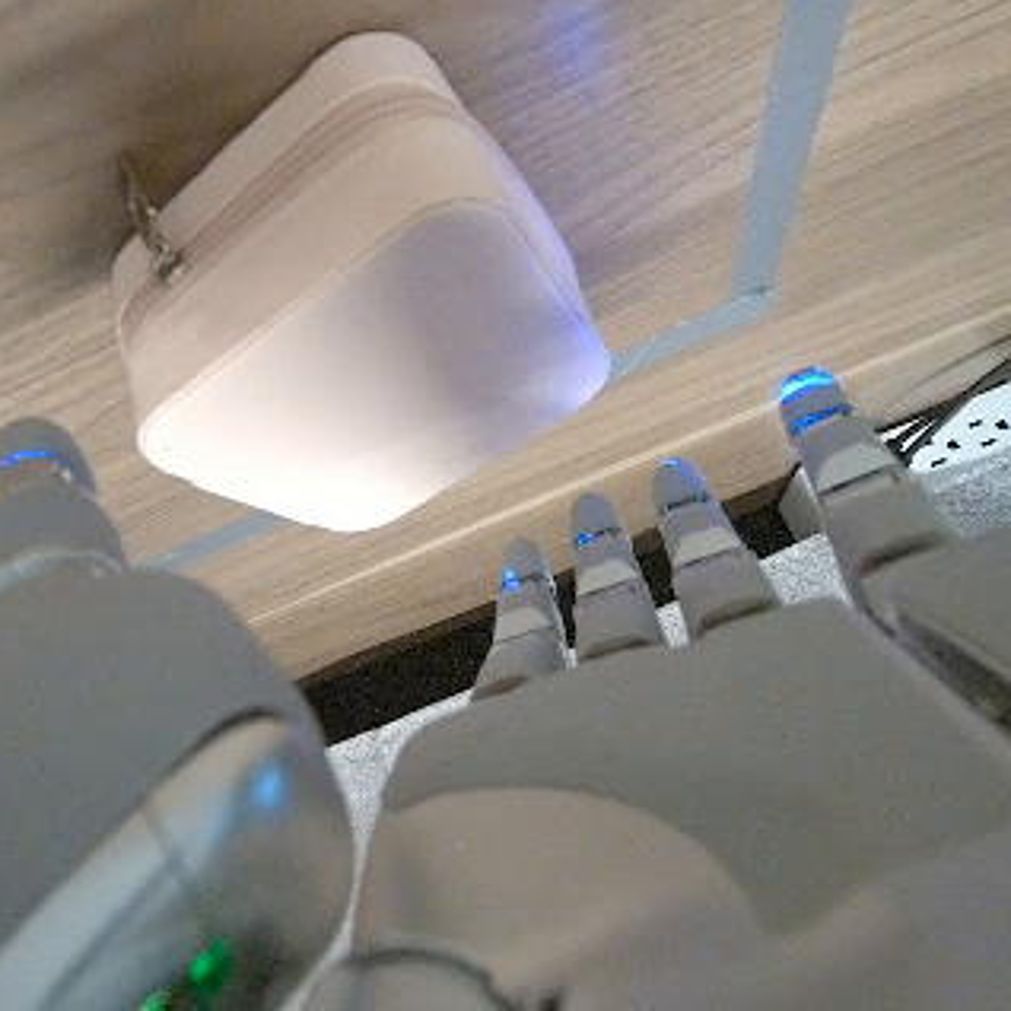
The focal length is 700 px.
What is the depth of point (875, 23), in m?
0.182
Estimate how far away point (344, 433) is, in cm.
17.0
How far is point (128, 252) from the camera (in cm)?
16.6
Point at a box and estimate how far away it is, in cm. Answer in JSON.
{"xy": [357, 284], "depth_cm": 13.3}
